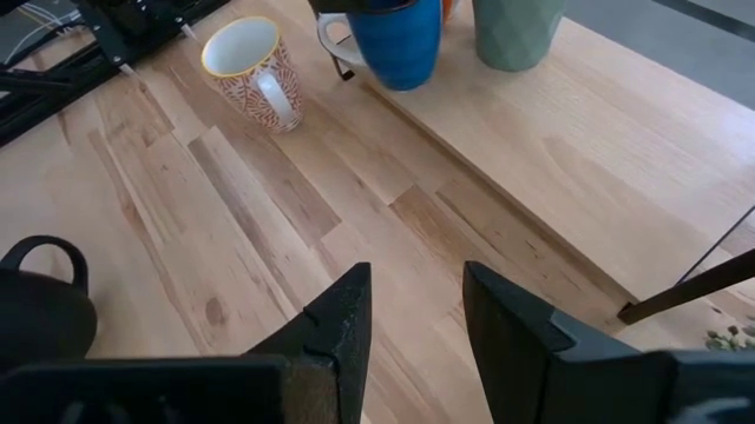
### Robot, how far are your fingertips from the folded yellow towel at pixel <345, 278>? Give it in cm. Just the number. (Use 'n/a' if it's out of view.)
n/a

### Is the raised board at pixel <566, 153> located at the right of the gripper, in this picture? Return a boolean. (Use 'n/a' if it's out of view.)
true

